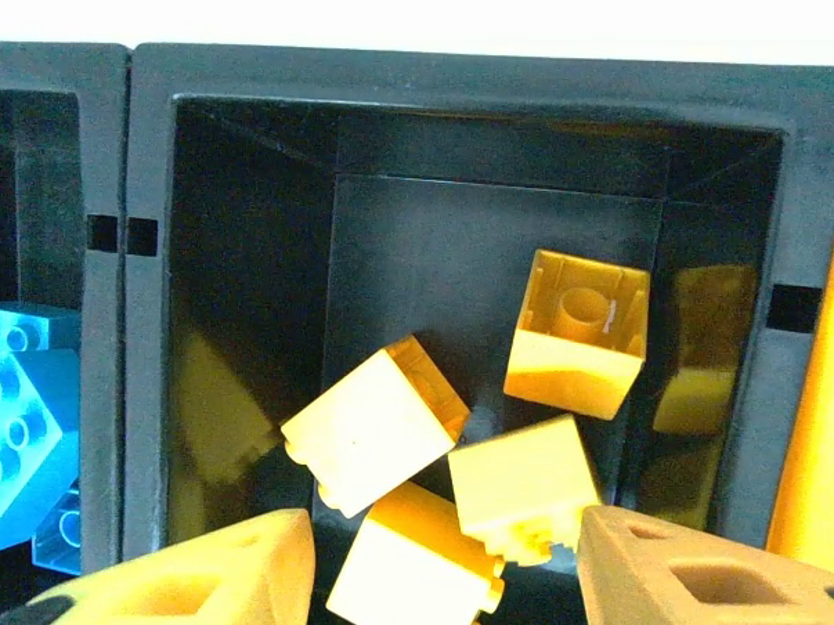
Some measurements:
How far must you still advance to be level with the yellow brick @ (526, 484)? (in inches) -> 1.5 inches
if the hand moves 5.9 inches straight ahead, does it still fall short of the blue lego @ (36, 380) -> no
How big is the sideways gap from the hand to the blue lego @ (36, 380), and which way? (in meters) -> left by 0.119 meters
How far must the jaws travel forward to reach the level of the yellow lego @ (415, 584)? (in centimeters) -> 3.6 centimeters
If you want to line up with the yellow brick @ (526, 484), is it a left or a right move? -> right
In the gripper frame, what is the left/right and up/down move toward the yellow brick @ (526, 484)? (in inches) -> right by 0.8 inches; down by 0.9 inches
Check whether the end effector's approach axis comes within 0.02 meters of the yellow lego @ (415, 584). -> no
